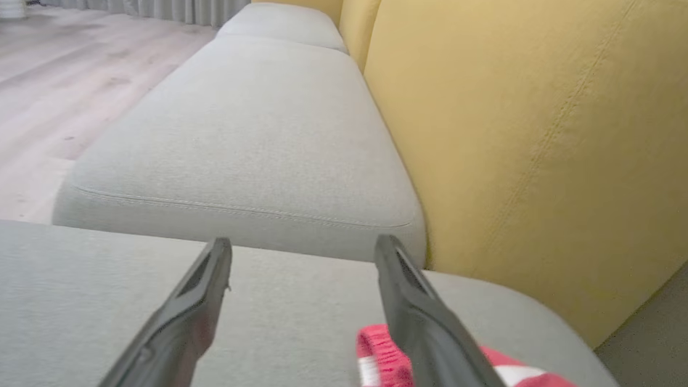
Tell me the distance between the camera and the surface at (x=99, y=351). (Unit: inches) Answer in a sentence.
The camera's distance to the surface at (x=99, y=351) comes out to 8.6 inches.
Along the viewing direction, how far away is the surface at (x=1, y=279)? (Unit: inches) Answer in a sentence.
Looking through the camera, the surface at (x=1, y=279) is about 9.8 inches away.
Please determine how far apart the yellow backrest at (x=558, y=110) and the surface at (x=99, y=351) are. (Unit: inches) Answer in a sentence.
distance from the yellow backrest at (x=558, y=110) to the surface at (x=99, y=351) is roughly 18.7 inches
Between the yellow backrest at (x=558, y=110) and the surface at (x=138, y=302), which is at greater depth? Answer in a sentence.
Between the surface at (x=138, y=302) and the yellow backrest at (x=558, y=110), the one that lies farther from the camera is the yellow backrest at (x=558, y=110).
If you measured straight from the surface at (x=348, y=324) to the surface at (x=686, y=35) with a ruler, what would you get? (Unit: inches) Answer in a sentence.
A straight line from the surface at (x=348, y=324) to the surface at (x=686, y=35) would be 15.6 inches long.
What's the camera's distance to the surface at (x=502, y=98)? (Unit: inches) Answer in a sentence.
In this image, the depth of the surface at (x=502, y=98) is roughly 18.6 inches.
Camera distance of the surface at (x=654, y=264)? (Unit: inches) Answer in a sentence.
The range from the camera to the surface at (x=654, y=264) is 19.1 inches.
